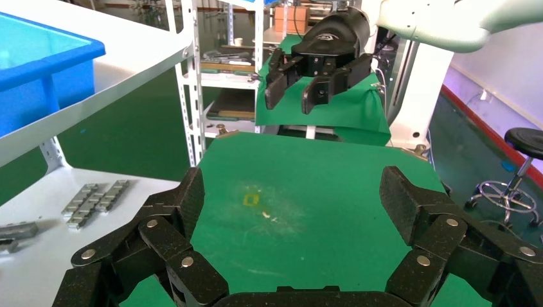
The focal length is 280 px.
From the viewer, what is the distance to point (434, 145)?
7.856 feet

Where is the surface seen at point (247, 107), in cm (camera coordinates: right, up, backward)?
(-14.7, 27.6, -168.8)

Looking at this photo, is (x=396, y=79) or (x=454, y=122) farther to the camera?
(x=454, y=122)

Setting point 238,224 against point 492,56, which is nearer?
point 238,224

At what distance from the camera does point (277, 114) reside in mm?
1289

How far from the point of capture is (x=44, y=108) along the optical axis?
12.53 inches

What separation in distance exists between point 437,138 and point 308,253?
2.516m

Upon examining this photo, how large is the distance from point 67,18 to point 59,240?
460mm

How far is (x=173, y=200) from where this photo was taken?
12.3cm

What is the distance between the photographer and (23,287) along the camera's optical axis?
0.487m

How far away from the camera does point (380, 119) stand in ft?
4.019

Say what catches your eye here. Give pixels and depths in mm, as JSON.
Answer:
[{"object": "yellow square", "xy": [250, 200], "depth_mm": 570}]

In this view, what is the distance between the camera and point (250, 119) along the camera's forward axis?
1.613 metres

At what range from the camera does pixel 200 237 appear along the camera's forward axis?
48.4 centimetres

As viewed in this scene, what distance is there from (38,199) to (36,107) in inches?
19.81

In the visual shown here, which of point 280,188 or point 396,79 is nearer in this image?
point 280,188

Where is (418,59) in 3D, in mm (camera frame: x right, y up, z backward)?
(824, 528, -1562)
